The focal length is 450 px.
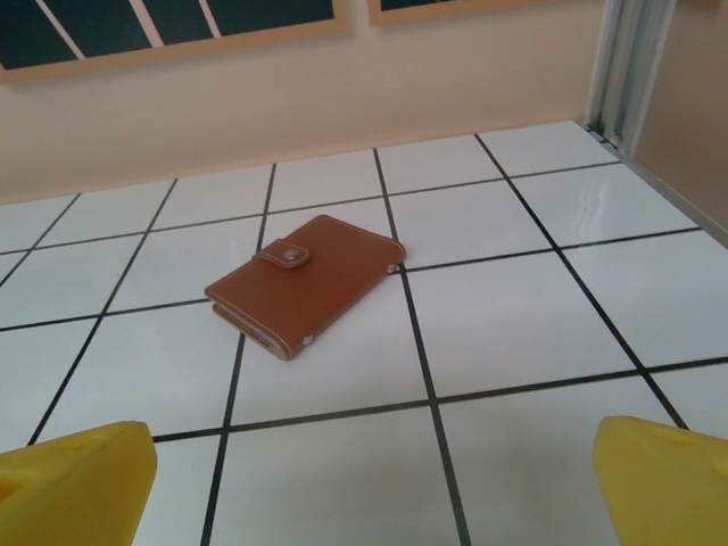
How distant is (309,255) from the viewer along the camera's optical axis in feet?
0.935

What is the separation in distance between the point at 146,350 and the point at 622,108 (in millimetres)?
473

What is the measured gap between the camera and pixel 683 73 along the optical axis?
14.86 inches

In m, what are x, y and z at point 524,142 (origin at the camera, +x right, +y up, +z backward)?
(0.150, 0.126, -0.416)

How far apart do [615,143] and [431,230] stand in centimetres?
27.1

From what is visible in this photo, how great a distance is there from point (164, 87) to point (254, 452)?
14.70 inches

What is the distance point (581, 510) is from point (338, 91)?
0.399 m

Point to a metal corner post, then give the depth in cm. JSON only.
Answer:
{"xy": [620, 63], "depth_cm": 42.5}

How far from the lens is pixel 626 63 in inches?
16.57

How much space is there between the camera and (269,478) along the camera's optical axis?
0.194 m

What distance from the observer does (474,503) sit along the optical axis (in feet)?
0.575

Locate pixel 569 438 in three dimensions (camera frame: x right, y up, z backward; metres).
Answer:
(0.088, -0.069, -0.191)

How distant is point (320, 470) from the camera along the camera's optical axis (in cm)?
19.3

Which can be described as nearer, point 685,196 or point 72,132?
point 685,196

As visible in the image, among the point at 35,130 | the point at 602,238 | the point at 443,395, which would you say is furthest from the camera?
the point at 35,130

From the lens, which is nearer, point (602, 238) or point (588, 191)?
point (602, 238)

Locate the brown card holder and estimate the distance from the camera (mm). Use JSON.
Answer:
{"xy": [308, 281], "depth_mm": 270}

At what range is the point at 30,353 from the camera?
0.274 meters

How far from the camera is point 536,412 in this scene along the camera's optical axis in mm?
202
